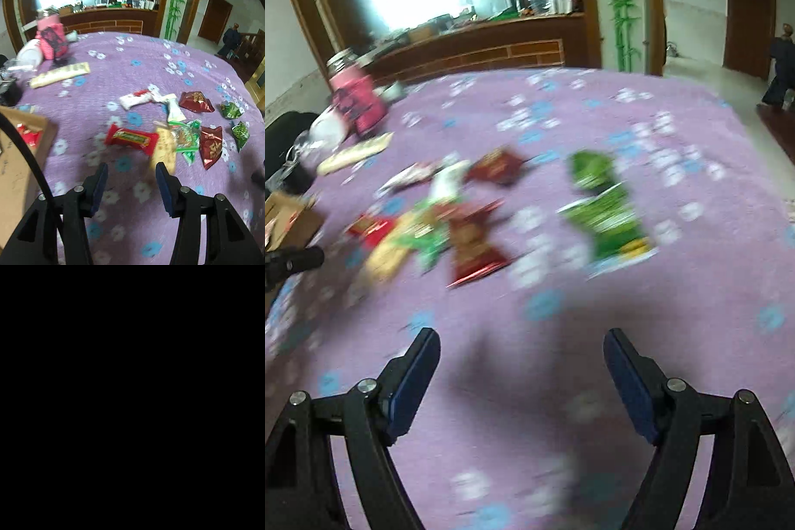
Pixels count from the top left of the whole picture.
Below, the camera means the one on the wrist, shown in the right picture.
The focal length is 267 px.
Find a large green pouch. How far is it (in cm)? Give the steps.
Pixel: (605, 219)
Opposite edges: (590, 197), (617, 257)
Size in the image = √((617 - 590)² + (257 - 197)²) = 66 px
True size ≈ 4.6 cm
Distance = focal length · true size / size in the image = 267 · 4.6 / 66 = 18.6 cm
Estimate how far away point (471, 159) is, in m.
0.283
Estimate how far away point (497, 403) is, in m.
0.142
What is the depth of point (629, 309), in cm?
16.1
